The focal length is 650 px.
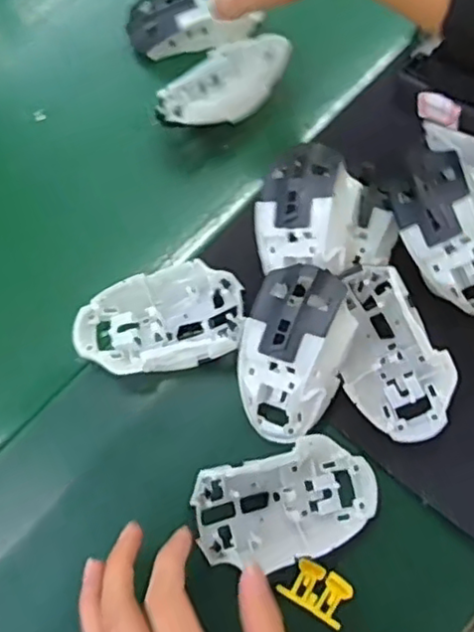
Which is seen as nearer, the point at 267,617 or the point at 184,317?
the point at 267,617

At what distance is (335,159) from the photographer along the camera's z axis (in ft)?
1.429

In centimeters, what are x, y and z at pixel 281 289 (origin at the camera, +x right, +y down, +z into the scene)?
(3.0, -1.8, 42.0)

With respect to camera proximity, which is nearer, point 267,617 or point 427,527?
point 267,617

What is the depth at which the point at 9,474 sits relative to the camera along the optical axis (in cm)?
45.7

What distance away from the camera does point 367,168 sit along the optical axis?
470 millimetres

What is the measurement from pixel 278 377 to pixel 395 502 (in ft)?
0.387

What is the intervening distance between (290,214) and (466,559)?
0.250m

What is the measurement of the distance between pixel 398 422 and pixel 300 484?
0.250ft

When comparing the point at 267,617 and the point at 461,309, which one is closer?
the point at 267,617

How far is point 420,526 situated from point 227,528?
0.422ft

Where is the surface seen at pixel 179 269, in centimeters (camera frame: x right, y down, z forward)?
(-3.9, -3.3, 45.1)

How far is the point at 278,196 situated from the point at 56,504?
0.874 ft

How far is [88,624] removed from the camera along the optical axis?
0.356 metres

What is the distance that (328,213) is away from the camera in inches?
16.45

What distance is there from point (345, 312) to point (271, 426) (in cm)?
9.0

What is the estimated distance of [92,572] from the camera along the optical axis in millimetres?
375

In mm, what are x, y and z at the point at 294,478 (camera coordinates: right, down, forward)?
(39, 106, 429)

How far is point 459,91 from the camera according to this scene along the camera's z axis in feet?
1.167

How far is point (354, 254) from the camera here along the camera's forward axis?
0.438 m

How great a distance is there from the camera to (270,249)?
17.12 inches
